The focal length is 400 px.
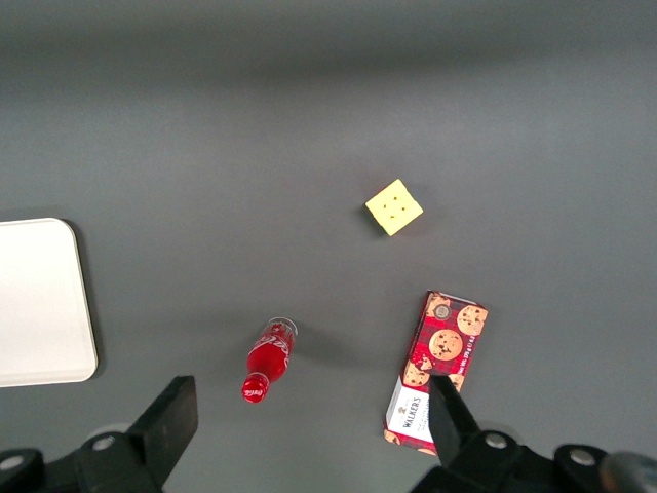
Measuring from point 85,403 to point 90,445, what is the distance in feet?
2.278

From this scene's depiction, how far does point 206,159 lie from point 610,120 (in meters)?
0.593

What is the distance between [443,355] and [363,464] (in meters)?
0.240

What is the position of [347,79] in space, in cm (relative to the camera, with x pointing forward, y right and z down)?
(57.2, 2.0, -24.3)

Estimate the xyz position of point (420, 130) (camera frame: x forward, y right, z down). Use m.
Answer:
(0.577, 0.127, -0.169)

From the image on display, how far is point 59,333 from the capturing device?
637 mm

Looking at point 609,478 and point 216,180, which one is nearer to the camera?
point 609,478

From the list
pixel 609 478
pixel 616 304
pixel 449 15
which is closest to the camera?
pixel 609 478

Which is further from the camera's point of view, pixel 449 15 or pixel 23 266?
pixel 23 266

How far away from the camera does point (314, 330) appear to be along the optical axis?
62.3 cm

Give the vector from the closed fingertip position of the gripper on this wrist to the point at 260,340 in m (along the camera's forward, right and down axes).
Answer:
(0.387, -0.091, 0.075)

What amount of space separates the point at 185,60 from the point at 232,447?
616 mm

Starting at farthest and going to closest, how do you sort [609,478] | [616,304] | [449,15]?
[616,304] → [449,15] → [609,478]

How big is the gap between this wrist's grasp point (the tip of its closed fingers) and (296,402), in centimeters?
52.7

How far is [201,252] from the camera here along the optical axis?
61.3 centimetres

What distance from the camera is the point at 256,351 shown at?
50.9 cm

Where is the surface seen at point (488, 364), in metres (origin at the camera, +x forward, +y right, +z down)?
(0.618, 0.243, 0.184)

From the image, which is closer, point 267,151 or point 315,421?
point 267,151

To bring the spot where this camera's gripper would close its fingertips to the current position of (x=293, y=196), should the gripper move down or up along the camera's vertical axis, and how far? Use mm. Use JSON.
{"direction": "up", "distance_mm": 129}

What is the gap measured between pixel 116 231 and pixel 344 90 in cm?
41.1

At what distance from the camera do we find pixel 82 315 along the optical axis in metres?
0.631

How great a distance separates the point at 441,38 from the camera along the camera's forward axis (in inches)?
22.03

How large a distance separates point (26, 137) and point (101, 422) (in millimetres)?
475

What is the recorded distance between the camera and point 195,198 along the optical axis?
23.74 inches

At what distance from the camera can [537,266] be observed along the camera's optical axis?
1.954ft

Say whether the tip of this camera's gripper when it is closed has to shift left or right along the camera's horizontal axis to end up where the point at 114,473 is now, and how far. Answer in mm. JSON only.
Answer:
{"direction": "left", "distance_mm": 38}

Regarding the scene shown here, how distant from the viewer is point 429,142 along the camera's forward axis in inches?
22.77
